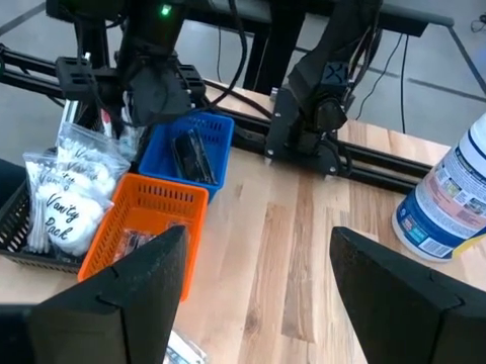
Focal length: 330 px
1. Must the jaws be moved left so they line up with the orange tray at pixel (159,203)? True or false?
true
2. Going 20 cm along the direction the fingers point: short of the orange tray at pixel (159,203) still? True or false?
true
